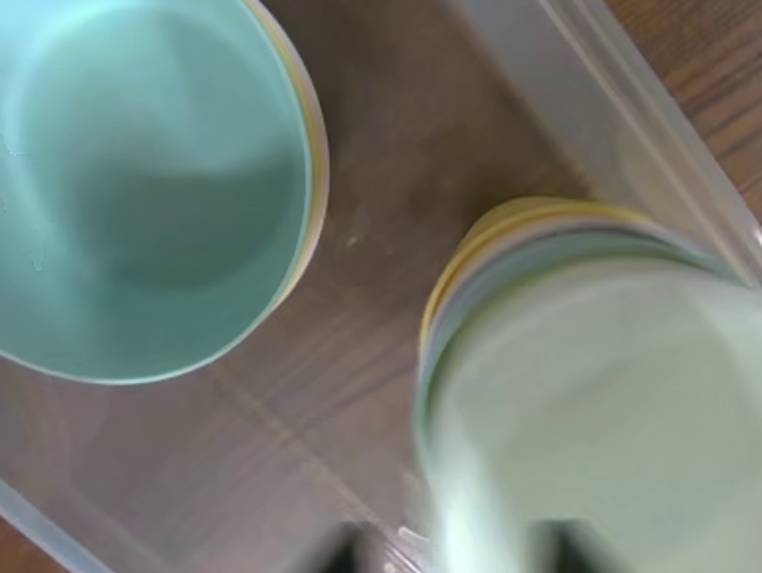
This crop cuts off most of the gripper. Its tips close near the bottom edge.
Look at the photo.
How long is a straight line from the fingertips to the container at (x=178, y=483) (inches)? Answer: 8.7 inches
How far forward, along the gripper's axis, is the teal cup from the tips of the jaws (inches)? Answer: 5.6 inches
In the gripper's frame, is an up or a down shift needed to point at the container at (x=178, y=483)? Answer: Down
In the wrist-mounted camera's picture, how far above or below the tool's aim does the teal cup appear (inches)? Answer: Up by 1.6 inches
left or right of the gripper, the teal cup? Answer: Left
